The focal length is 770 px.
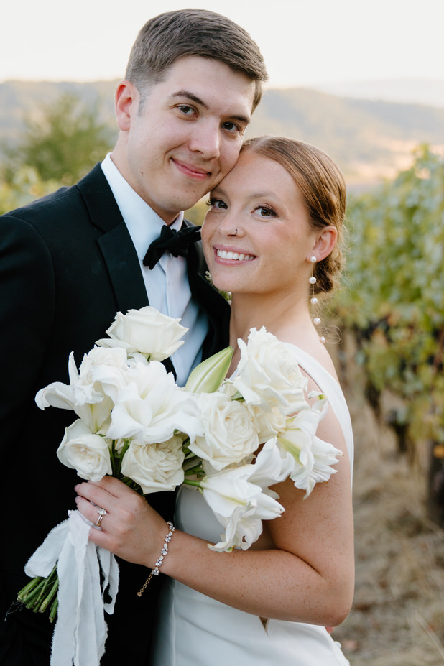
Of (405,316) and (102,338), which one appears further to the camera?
(405,316)

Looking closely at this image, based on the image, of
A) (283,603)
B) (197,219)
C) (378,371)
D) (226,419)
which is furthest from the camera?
(197,219)

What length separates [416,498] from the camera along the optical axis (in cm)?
736

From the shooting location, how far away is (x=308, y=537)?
6.88 ft

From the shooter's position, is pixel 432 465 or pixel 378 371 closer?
pixel 432 465

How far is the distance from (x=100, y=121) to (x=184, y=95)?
39426mm

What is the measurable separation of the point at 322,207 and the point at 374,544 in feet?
16.6

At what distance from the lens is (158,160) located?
2302mm

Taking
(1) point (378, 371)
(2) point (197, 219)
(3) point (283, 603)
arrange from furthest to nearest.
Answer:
(2) point (197, 219) → (1) point (378, 371) → (3) point (283, 603)

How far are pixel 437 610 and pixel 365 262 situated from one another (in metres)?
4.07

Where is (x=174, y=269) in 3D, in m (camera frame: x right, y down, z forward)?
(-0.16, -0.21, 2.51)

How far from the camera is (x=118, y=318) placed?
74.4 inches

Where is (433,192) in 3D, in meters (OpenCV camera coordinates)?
(1.65, -1.10, 6.08)

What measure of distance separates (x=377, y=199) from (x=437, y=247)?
4154 mm

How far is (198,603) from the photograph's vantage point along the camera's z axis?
7.42 feet

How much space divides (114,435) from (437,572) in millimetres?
5082

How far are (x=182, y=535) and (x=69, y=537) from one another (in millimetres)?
311

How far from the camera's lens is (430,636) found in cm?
486

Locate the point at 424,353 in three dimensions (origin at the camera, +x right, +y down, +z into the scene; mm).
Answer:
(1709, 172, 6595)

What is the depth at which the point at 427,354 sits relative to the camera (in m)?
6.60

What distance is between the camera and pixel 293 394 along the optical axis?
67.3 inches

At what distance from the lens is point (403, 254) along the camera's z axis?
281 inches

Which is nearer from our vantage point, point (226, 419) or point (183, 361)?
point (226, 419)
